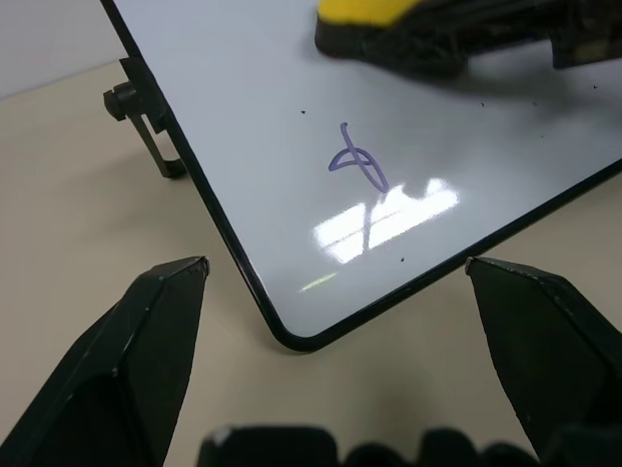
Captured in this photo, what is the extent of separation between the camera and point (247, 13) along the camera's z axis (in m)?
0.19

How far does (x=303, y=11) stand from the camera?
18.9 centimetres

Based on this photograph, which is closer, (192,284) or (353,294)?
(192,284)

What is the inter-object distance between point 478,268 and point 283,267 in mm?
74

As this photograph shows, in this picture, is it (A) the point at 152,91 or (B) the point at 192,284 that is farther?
(A) the point at 152,91

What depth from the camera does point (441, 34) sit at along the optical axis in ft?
0.47

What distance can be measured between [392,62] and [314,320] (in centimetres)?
12.3

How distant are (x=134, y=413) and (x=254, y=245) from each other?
0.10 meters

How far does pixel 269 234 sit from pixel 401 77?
0.10 metres

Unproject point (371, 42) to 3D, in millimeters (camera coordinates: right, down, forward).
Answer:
(25, -78, 162)

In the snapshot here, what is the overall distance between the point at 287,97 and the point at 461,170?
0.08 metres

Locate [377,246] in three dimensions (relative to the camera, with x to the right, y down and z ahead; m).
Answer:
(0.026, 0.005, 0.155)

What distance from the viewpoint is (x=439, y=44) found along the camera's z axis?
5.74 inches

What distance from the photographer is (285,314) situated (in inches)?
5.68

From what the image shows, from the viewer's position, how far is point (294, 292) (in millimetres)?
148

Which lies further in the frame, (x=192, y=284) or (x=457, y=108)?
(x=457, y=108)

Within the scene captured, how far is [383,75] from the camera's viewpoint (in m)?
0.18

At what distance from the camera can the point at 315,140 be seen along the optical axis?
0.17 metres

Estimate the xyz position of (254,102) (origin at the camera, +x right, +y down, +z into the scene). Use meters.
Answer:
(-0.025, -0.058, 0.174)

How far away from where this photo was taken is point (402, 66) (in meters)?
0.18

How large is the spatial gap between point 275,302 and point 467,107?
0.12 metres
